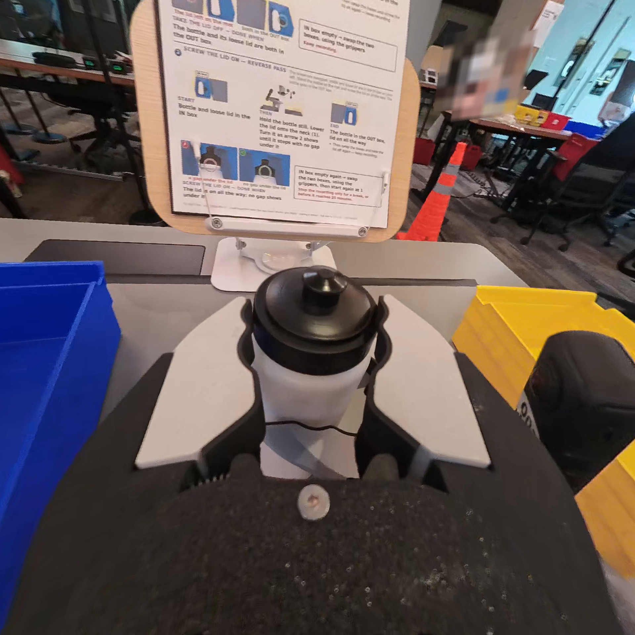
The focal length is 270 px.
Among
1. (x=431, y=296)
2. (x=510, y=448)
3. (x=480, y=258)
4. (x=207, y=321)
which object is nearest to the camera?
(x=510, y=448)

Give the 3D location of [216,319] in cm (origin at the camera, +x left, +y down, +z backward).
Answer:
(4.0, 0.1, -10.5)

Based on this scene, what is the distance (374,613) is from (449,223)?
2.929 metres

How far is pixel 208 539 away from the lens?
1.75 inches

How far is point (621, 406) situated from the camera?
0.316 feet

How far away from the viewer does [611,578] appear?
0.244 m

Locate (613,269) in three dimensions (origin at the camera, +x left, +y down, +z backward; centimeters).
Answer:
(-256.3, -41.4, -231.0)

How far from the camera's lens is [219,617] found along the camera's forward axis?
0.037 meters

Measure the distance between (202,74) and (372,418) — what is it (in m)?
0.396

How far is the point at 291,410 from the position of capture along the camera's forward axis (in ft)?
0.463

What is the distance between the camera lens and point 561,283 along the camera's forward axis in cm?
200.6

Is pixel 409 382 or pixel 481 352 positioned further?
pixel 481 352

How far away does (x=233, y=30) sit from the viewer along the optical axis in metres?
0.291

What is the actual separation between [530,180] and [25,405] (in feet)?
12.465

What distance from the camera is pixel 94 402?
0.259 meters

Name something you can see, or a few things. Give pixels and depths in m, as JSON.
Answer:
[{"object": "grey table", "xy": [165, 309], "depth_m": 0.388}, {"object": "black lid", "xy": [312, 322], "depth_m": 0.120}, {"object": "instruction board", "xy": [275, 113], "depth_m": 0.320}, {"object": "blue bin", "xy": [45, 343], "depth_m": 0.318}]

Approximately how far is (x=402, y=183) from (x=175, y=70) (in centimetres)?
30.1

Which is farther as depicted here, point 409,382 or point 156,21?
point 156,21
